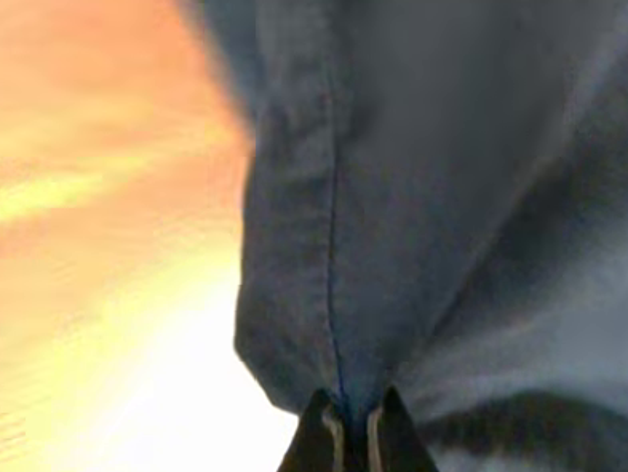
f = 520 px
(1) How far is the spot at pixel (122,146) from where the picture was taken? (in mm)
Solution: Estimated at 247 millimetres.
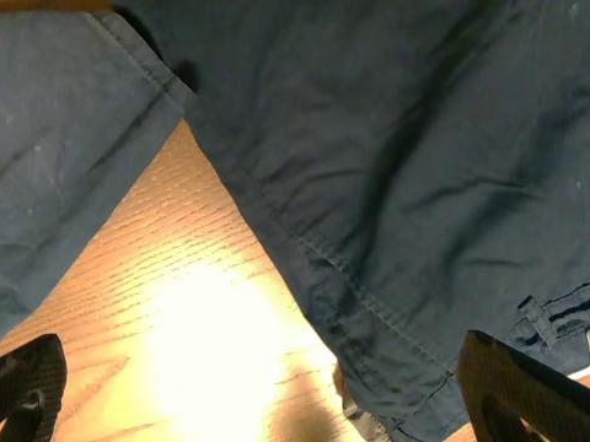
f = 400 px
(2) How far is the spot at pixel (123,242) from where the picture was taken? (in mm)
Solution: Estimated at 262 millimetres.
